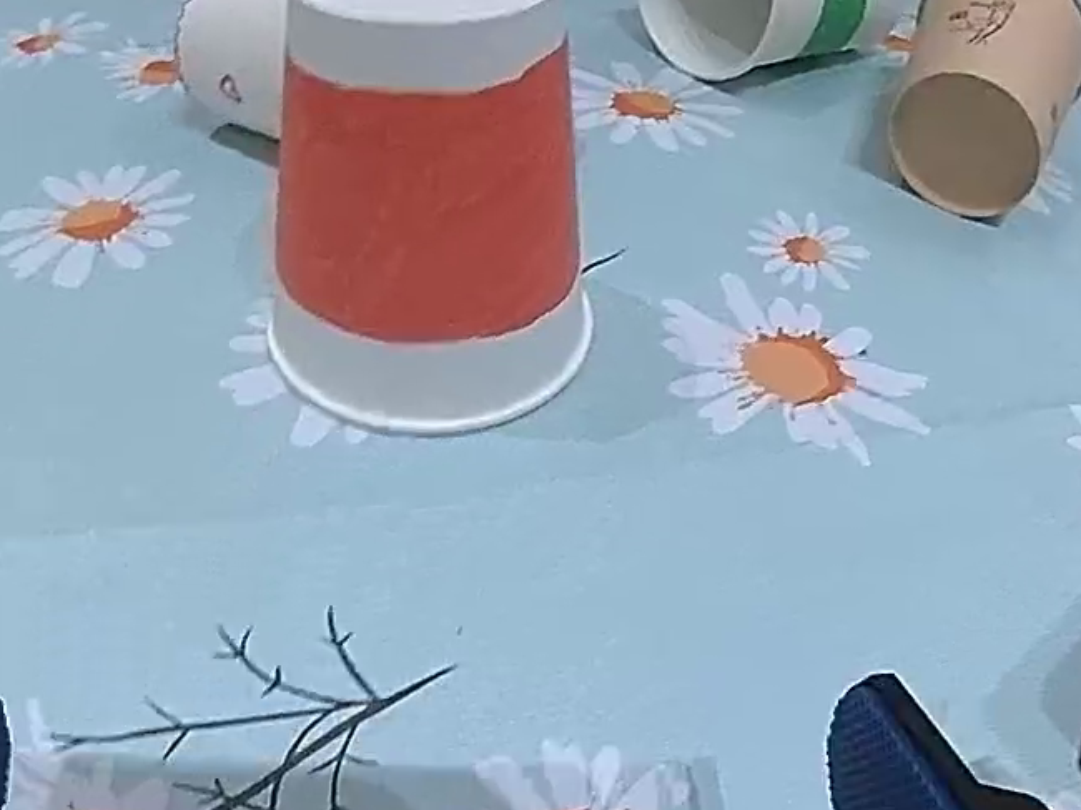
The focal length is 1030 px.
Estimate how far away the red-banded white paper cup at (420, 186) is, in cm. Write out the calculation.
Actual size: about 6.0 cm
Edge pixels: (276, 186), (576, 186)
Apparent size = 576 - 276 = 300 px
Distance = focal length * actual size / apparent size = 1030 * 6.0 / 300 = 20.6 cm
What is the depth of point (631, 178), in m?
0.30
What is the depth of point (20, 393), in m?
0.23
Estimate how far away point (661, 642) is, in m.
0.18
